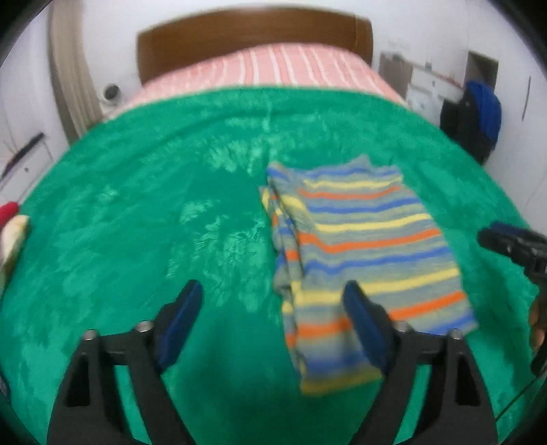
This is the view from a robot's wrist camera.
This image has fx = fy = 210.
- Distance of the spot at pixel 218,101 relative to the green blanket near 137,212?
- 50.9 centimetres.
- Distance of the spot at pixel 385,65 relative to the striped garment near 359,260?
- 190.3 centimetres.
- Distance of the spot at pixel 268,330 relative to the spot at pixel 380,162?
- 32.1 centimetres.
